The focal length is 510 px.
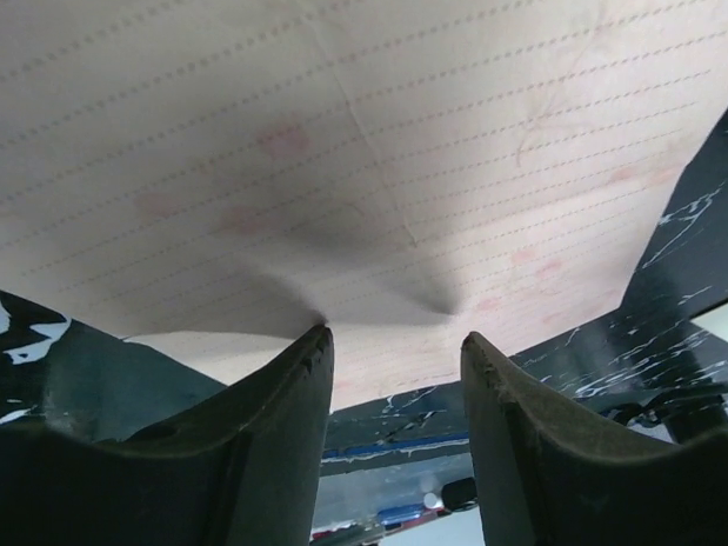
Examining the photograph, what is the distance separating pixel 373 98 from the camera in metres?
0.08

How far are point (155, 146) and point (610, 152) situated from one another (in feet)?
0.29

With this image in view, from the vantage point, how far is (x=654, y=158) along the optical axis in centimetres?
11.1

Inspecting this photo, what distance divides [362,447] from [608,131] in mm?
259

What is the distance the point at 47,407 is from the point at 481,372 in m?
0.13

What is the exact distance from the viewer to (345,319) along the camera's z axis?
15.0cm

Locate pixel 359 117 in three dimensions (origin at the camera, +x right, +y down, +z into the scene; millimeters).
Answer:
(-1, -26, 84)

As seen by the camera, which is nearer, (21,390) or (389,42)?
(389,42)

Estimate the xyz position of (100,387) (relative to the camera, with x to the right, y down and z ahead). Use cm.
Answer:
(-7.6, 3.3, 15.2)

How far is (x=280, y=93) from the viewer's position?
0.252 feet

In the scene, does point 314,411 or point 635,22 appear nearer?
point 635,22

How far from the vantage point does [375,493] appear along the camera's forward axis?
20.73 inches

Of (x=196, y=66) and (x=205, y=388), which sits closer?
(x=196, y=66)

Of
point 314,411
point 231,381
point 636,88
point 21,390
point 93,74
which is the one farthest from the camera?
point 231,381

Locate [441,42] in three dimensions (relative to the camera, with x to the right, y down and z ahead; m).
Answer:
(0.012, -0.034, 0.075)

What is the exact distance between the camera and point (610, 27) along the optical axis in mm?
77

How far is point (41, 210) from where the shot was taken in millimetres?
87

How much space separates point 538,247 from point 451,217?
0.04m

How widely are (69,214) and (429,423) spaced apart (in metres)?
0.25

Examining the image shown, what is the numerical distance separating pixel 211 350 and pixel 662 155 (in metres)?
0.13

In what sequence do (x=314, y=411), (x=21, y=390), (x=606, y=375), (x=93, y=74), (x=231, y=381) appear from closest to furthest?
1. (x=93, y=74)
2. (x=314, y=411)
3. (x=21, y=390)
4. (x=231, y=381)
5. (x=606, y=375)

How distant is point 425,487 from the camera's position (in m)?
0.60

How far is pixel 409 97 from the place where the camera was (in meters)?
0.08
